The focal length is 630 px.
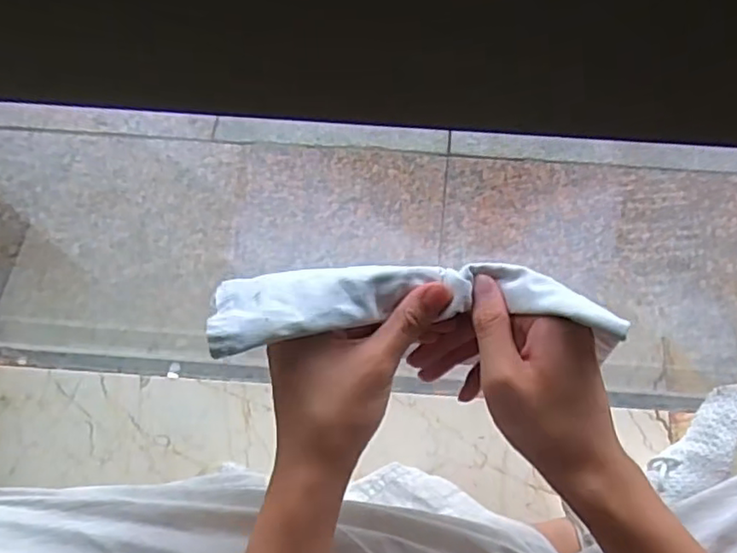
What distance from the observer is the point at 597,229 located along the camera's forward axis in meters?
0.985

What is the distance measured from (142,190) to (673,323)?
88.9 centimetres

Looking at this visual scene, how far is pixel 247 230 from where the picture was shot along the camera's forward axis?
105.3 cm

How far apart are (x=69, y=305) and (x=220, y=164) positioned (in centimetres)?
32.3

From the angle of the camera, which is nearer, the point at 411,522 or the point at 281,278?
the point at 281,278

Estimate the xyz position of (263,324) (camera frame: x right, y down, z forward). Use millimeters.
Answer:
(-53, 25, 332)

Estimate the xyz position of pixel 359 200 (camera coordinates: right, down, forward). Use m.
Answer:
(-0.013, -0.127, 1.054)

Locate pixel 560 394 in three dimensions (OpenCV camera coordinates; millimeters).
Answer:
(99, 61, 319)

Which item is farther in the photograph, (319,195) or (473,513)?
(319,195)

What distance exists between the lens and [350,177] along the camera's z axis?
1.075 meters

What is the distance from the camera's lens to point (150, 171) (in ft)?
3.700

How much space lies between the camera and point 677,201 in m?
0.998

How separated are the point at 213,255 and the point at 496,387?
783 millimetres

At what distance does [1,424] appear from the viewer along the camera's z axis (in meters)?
0.649

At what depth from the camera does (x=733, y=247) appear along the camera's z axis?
3.142 feet

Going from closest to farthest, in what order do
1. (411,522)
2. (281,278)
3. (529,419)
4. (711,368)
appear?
(529,419) → (281,278) → (411,522) → (711,368)

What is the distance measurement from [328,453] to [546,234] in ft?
2.439

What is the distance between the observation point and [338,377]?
0.337 metres

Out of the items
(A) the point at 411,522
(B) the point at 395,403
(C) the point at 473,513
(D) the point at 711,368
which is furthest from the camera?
(D) the point at 711,368

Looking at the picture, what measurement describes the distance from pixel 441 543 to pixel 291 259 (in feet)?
2.086

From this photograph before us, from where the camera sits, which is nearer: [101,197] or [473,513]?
[473,513]

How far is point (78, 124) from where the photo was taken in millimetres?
960

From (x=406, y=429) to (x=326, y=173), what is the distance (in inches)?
23.34
